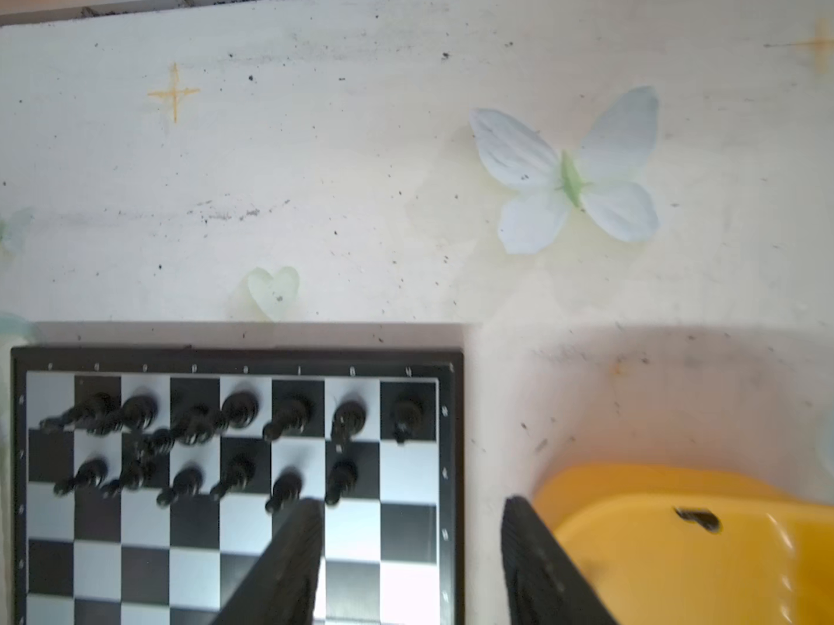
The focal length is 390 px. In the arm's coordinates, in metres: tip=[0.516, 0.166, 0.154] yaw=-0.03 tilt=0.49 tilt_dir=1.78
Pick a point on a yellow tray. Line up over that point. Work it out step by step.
Yellow tray: at (688, 545)
Where the gripper would land: (435, 394)
Offset right in the image ≈ 0.138 m
Offset up in the image ≈ -0.077 m
Image right, in the arm's axes = (cos(yaw), sin(yaw)) = (cos(-0.03), sin(-0.03)) = (1.000, -0.030)
Image up, in the arm's axes = (-sin(yaw), cos(yaw)) = (0.030, 1.000)
Move = offset right × image right + offset up × image up = 0.138 × (1.000, -0.030) + (-0.077) × (0.030, 1.000) = (0.136, -0.081) m
New position = tip + move = (0.516, 0.166) + (0.136, -0.081) = (0.652, 0.085) m
Distance to move = √(0.136² + (-0.081)²) = 0.158 m
Already lined up (within 0.02 m)? 0.158 ≥ 0.02, so no
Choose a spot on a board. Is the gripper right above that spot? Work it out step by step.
Board: at (125, 560)
Where the gripper would land: (435, 394)
Offset right in the image ≈ -0.187 m
Offset up in the image ≈ -0.097 m
Image right, in the arm's axes = (cos(yaw), sin(yaw)) = (cos(-0.03), sin(-0.03)) = (1.000, -0.030)
Image up, in the arm's axes = (-sin(yaw), cos(yaw)) = (0.030, 1.000)
Move = offset right × image right + offset up × image up = -0.187 × (1.000, -0.030) + (-0.097) × (0.030, 1.000) = (-0.190, -0.091) m
New position = tip + move = (0.516, 0.166) + (-0.190, -0.091) = (0.326, 0.075) m
Distance to move = √((-0.190)² + (-0.091)²) = 0.211 m
Lined up (within 0.02 m)? 0.211 ≥ 0.02, so no
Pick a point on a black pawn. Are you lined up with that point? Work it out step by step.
Black pawn: at (90, 475)
Where the gripper would land: (435, 394)
Offset right in the image ≈ -0.202 m
Offset up in the image ≈ -0.046 m
Image right, in the arm's axes = (cos(yaw), sin(yaw)) = (cos(-0.03), sin(-0.03)) = (1.000, -0.030)
Image up, in the arm's axes = (-sin(yaw), cos(yaw)) = (0.030, 1.000)
Move = offset right × image right + offset up × image up = -0.202 × (1.000, -0.030) + (-0.046) × (0.030, 1.000) = (-0.203, -0.040) m
New position = tip + move = (0.516, 0.166) + (-0.203, -0.040) = (0.313, 0.126) m
Distance to move = √((-0.203)² + (-0.040)²) = 0.207 m
Lined up (within 0.02 m)? 0.207 ≥ 0.02, so no
